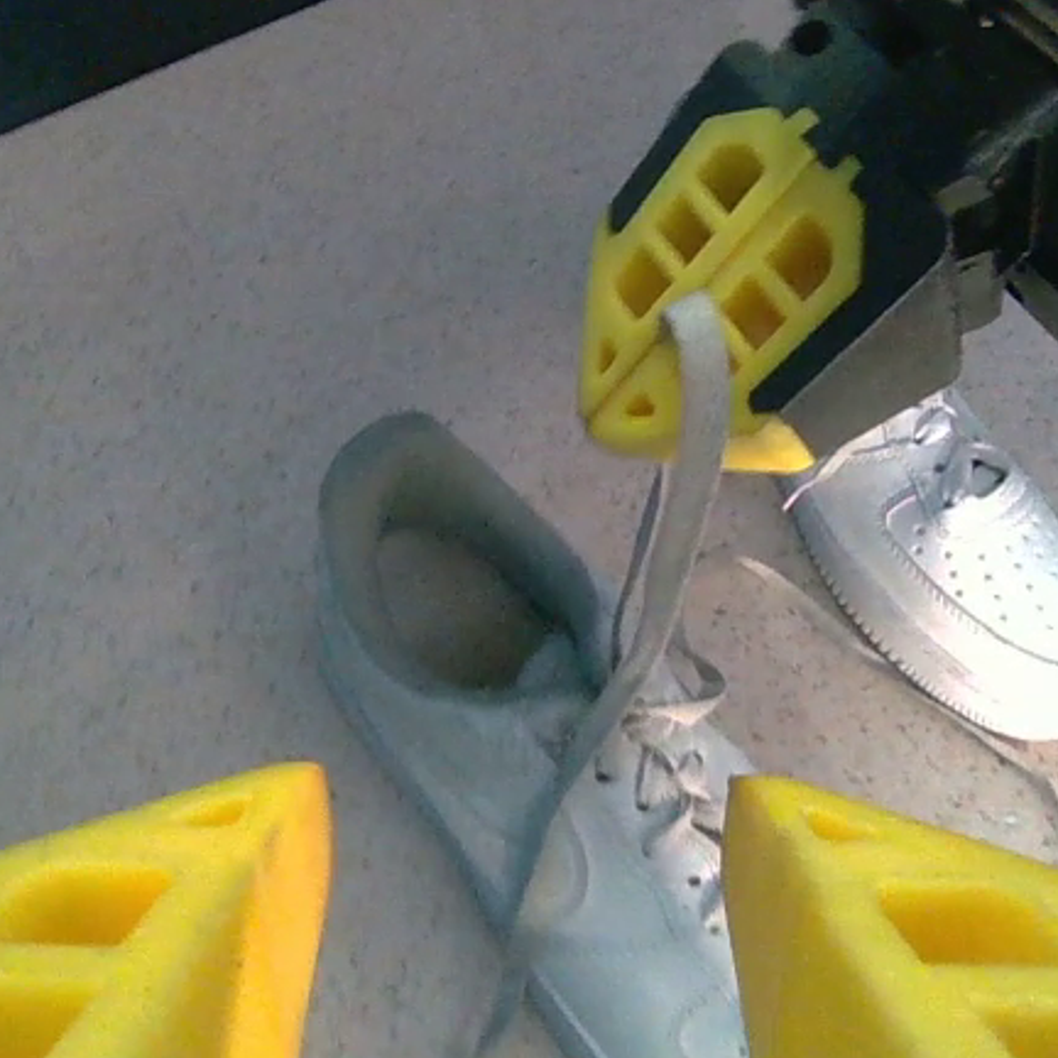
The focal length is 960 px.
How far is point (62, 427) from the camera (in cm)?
41.3
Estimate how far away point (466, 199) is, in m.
0.510
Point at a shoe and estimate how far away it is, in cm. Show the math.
Position in the image: (936, 540)
Edges: (880, 645), (1053, 517)
Span in pixels = sqrt((1053 - 880)^2 + (645 - 517)^2) = 215 px
Physical span ≈ 7.9 cm
Distance from the camera = focal length * physical span / span in pixels = 960 * 7.9 / 215 = 35.3 cm
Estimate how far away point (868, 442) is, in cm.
36.3
